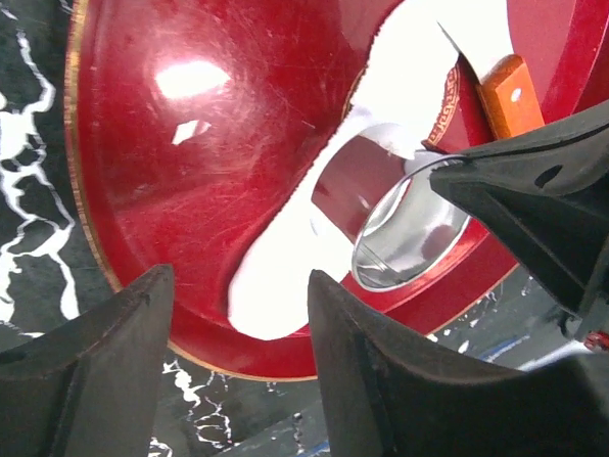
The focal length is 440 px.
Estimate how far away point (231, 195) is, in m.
0.193
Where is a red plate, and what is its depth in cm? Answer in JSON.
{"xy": [178, 202], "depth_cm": 18.4}
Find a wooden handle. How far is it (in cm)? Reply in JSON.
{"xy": [506, 90], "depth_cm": 21.3}
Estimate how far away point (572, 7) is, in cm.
22.5
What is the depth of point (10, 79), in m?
0.139
